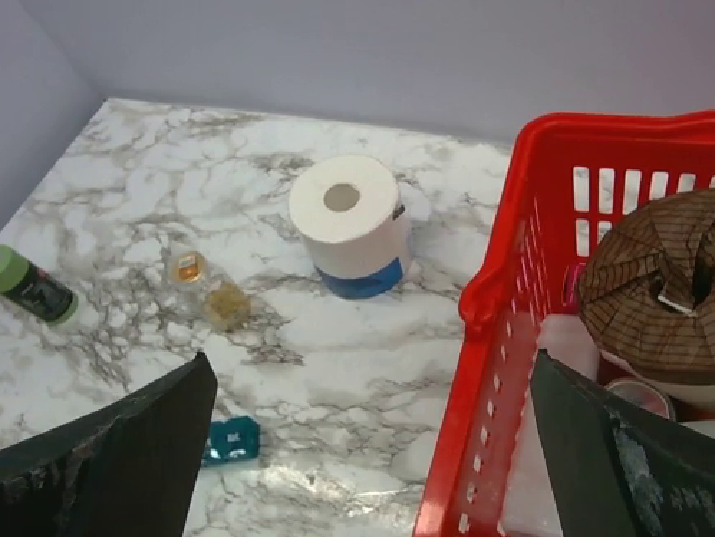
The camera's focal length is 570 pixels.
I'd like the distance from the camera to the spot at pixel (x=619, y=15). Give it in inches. 19.0 inches
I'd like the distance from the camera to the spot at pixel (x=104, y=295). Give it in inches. 28.3 inches
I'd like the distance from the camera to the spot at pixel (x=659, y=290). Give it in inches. 11.6 inches
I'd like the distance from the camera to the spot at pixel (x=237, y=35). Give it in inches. 28.4 inches
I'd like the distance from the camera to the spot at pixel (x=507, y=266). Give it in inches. 12.1 inches
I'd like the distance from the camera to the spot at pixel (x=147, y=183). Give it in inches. 32.0 inches
